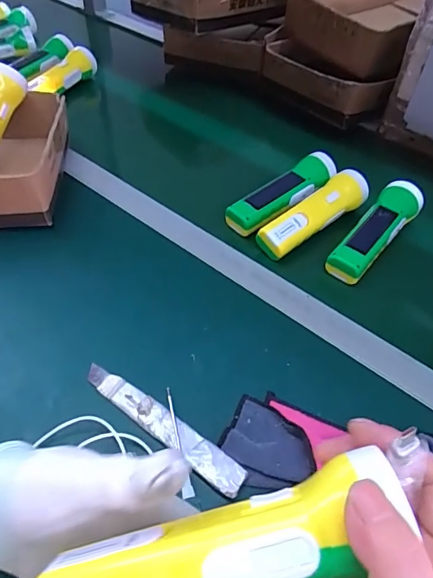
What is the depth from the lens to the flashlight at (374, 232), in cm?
55.7
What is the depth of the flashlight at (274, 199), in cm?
59.0
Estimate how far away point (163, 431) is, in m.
0.388
